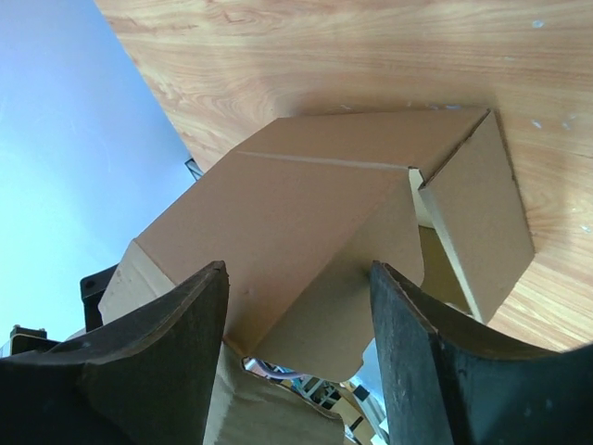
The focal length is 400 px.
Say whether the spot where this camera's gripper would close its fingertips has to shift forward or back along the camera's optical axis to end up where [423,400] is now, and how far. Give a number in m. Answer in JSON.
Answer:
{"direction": "back", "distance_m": 0.070}

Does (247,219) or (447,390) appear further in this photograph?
(247,219)

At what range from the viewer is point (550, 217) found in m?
0.184

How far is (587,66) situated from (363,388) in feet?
2.689

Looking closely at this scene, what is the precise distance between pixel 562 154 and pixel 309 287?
117mm

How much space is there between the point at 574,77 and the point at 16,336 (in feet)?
1.154

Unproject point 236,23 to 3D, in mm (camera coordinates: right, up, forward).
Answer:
(-43, 142, 283)

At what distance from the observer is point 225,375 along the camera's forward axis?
0.132 m

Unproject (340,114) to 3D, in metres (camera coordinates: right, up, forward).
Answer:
(0.028, 0.067, 0.247)

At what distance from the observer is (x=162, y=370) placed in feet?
0.260

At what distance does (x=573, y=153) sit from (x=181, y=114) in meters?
0.489

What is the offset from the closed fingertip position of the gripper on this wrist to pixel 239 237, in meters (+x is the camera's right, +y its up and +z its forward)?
(-0.020, 0.010, 0.030)

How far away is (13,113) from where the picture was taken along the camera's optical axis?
0.549 meters

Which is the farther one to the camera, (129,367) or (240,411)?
(240,411)

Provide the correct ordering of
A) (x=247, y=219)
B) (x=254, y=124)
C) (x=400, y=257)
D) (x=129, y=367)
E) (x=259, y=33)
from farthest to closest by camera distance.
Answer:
(x=254, y=124) > (x=259, y=33) > (x=247, y=219) > (x=400, y=257) > (x=129, y=367)

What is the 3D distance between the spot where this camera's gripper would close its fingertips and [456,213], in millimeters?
76

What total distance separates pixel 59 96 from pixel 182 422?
0.619 m

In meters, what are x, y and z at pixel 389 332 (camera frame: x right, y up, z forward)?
(0.025, -0.030, 0.109)

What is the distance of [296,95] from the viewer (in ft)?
0.943

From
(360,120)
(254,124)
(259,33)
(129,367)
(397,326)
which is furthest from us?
(254,124)

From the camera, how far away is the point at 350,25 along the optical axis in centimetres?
20.1

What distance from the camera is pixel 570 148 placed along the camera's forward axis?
15.5cm

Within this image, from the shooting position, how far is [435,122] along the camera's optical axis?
7.12 inches

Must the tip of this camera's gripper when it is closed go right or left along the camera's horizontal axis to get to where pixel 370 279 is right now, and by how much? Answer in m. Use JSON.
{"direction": "right", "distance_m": 0.033}

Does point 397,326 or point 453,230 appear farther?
point 453,230

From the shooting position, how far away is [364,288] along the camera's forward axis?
0.153 m

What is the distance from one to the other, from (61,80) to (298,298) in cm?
59.6
